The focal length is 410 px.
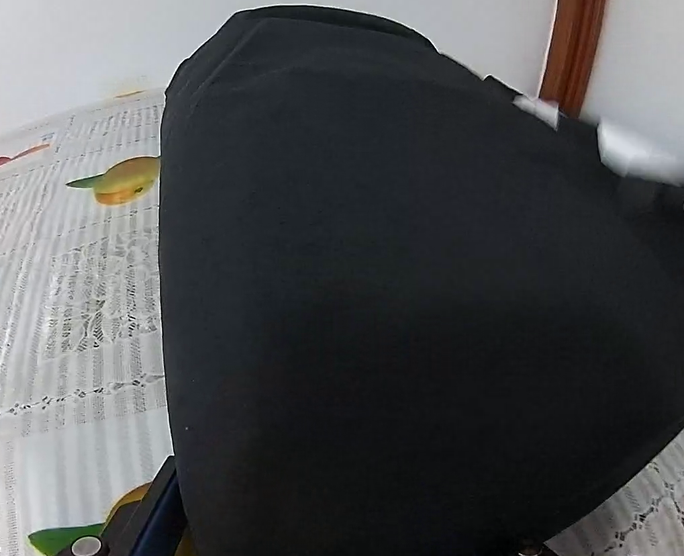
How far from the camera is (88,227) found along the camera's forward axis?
20.3 cm

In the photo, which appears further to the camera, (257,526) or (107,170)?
(107,170)

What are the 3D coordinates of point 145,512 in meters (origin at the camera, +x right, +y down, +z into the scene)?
(-0.043, 0.051, 0.073)

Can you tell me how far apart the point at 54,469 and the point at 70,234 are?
5.76 inches

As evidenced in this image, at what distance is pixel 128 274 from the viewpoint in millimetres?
174

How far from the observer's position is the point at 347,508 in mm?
70

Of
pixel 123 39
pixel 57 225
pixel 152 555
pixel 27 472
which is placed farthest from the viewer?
pixel 123 39

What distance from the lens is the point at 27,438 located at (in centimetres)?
10.5

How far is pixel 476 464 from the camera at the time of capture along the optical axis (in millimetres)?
76

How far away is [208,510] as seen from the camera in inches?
2.72

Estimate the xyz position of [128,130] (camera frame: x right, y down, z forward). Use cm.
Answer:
(-18.3, -14.0, 31.7)

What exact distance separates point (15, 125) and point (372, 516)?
20.70 inches

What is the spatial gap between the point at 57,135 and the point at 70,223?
0.19 metres

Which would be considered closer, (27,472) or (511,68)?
(27,472)

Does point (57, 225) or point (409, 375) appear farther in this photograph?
point (57, 225)

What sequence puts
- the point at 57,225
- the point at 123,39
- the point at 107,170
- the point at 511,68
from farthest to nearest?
the point at 511,68 > the point at 123,39 > the point at 107,170 > the point at 57,225

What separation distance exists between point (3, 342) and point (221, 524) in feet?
0.48

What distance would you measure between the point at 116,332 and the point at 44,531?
0.08m

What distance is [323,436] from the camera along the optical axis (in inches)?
2.88

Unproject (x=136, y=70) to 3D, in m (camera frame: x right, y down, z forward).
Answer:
(-0.221, -0.248, 0.384)

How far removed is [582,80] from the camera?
1.738 ft

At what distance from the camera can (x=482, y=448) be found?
77 millimetres

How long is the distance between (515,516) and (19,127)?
54.6 cm
